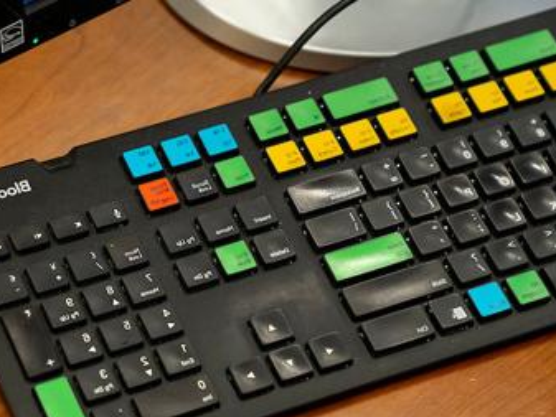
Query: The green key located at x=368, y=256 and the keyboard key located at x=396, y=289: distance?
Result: 2.2 cm
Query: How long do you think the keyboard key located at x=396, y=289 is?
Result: 5.1 cm
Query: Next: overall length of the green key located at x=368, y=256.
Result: 4.0 cm
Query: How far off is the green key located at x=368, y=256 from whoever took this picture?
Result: 92.9 cm
